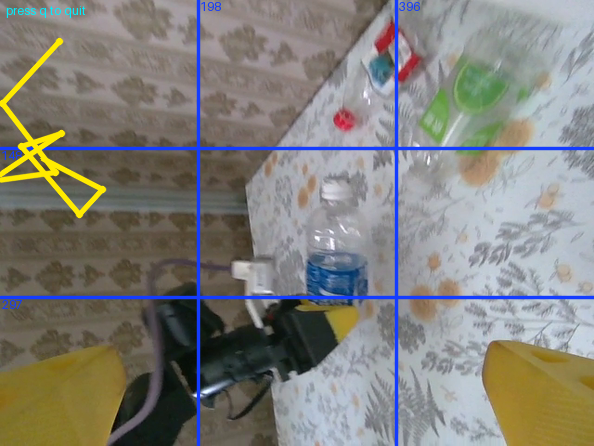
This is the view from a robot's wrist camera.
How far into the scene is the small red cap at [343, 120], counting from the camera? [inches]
20.3

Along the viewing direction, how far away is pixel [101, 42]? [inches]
19.1

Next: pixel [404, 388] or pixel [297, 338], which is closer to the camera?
pixel [297, 338]

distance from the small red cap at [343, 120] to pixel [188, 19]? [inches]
9.7

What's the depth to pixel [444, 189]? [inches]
16.0

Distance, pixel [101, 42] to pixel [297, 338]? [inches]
18.2

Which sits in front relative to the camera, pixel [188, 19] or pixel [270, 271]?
pixel [270, 271]

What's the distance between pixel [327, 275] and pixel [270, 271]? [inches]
2.5

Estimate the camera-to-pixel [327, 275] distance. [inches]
15.0

